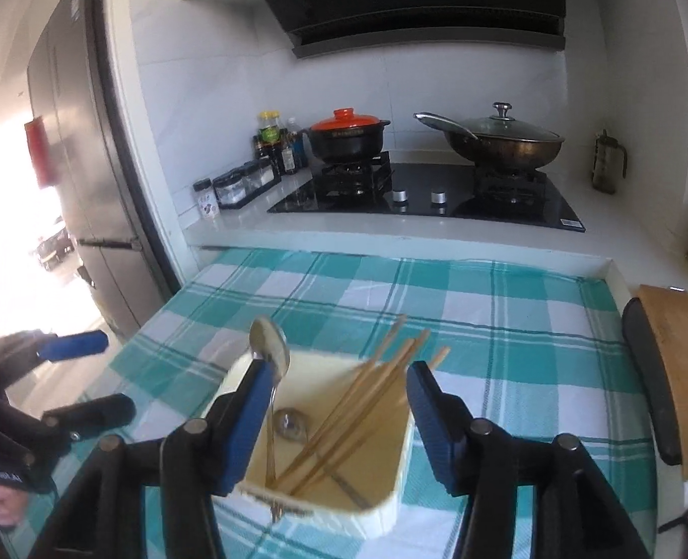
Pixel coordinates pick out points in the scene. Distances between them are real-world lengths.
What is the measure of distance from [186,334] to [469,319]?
0.476m

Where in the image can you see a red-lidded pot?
(347, 134)

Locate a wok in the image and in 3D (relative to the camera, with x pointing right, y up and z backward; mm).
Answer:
(503, 141), at (334, 288, -539)

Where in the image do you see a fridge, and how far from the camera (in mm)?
[86, 216], 925 mm

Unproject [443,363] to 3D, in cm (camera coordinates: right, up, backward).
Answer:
(13.0, -10.9, -37.7)

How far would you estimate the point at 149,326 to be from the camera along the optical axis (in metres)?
0.533

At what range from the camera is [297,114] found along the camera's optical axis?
41.50 inches

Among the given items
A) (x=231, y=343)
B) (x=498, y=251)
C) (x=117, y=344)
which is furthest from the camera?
(x=117, y=344)

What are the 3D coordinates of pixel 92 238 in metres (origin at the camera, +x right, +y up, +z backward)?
(-1.065, 0.180, -0.988)

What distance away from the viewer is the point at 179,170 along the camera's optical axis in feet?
2.425

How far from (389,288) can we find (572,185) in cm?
70.9

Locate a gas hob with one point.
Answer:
(433, 192)

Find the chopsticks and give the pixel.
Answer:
[368,403]

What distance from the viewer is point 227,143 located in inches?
35.55

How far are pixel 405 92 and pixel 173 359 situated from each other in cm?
100.9

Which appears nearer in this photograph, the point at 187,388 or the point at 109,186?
the point at 187,388

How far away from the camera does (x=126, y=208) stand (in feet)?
2.442

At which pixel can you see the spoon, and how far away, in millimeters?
(270, 347), 251 millimeters

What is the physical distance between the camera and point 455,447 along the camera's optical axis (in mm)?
68

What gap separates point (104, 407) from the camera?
11.0 cm

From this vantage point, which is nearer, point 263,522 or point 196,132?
point 263,522

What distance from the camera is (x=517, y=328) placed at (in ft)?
1.316

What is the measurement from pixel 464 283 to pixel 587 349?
239mm
